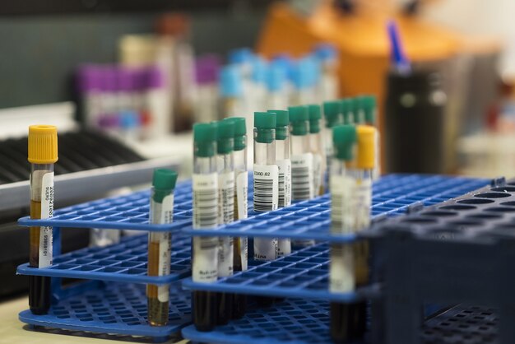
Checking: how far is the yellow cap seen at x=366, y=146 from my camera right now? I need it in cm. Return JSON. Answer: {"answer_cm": 68.7}
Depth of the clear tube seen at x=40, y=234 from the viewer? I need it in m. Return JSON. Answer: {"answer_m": 0.763}
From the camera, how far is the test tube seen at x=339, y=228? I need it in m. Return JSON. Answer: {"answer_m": 0.671}
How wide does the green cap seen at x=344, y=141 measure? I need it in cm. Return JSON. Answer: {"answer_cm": 1.1}
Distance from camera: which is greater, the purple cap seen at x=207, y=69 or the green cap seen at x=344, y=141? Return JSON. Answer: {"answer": "purple cap"}
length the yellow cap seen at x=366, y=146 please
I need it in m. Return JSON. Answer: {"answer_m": 0.020}
